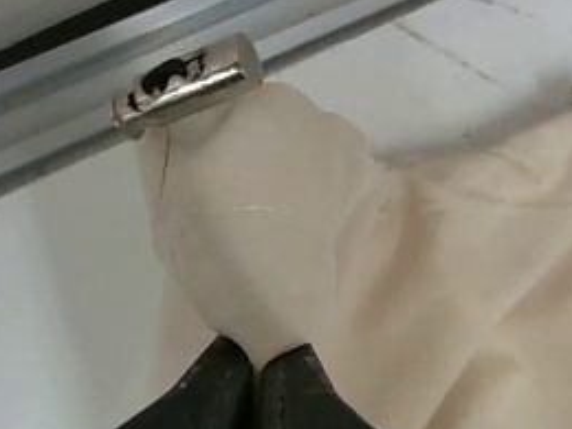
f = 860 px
Q1. I need to know if the spot at (152, 394) is closer than 30 in to the camera.
A1. yep

Q2. distance the spot at (500, 53) and the spot at (152, 394)
A2. 8.5 in

Q3. Depth of the spot at (500, 53) from the viewer?
A3. 15.4 in

Q4. Is the spot at (280, 386) in front of the spot at (410, 249), as seen from the camera?
A4. yep

